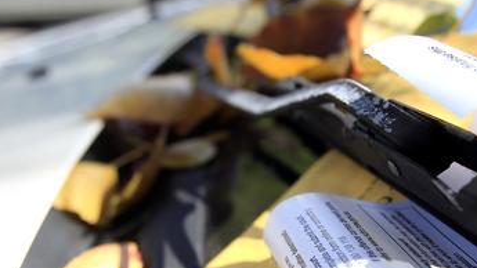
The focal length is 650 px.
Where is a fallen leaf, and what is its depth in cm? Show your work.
Pixel: (159, 102)
Endpoints: (87, 113), (214, 101)
Apparent span = √((214 - 87)² + (113 - 101)²) = 128 px
Physical span ≈ 9.1 cm
Depth = focal length × physical span / apparent span = 650 × 9.1 / 128 = 46.2 cm
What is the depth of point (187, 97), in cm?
46.9
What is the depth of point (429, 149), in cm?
25.8
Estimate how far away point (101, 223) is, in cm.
38.0
